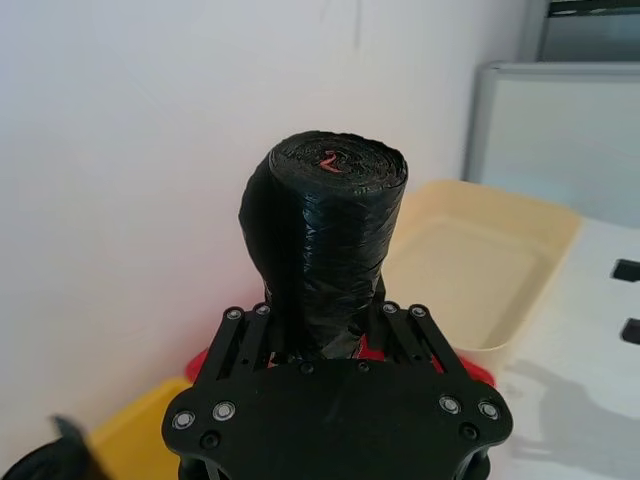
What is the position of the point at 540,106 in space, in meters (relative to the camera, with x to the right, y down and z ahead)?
(0.478, -0.292, 0.843)

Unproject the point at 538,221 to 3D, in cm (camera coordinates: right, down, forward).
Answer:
(36.8, -3.4, 65.6)

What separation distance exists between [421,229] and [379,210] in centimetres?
61.0

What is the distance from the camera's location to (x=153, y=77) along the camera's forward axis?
32.6cm

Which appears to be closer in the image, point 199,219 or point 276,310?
point 276,310

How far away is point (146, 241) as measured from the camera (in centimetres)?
36.7

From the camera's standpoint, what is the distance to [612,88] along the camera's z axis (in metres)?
0.76

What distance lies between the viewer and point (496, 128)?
90.8 centimetres

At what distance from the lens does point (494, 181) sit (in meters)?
0.95

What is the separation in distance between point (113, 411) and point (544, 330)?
50.3cm

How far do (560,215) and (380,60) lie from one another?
0.38 m

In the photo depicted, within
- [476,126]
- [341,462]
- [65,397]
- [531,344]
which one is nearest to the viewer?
[341,462]

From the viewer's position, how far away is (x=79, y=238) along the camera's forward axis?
32.2 cm

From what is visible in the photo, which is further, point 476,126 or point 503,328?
point 476,126

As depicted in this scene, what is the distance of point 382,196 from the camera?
0.12 m

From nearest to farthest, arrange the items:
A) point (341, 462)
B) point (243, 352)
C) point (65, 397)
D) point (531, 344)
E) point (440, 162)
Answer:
point (341, 462)
point (243, 352)
point (65, 397)
point (531, 344)
point (440, 162)

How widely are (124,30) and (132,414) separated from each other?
32.8 cm

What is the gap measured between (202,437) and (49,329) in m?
0.30

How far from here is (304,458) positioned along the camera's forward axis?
0.09m

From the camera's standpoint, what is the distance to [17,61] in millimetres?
258

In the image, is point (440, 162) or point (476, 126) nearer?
point (440, 162)

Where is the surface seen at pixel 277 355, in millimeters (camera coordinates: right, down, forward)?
(-16, 45, 156)

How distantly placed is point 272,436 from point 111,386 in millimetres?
351
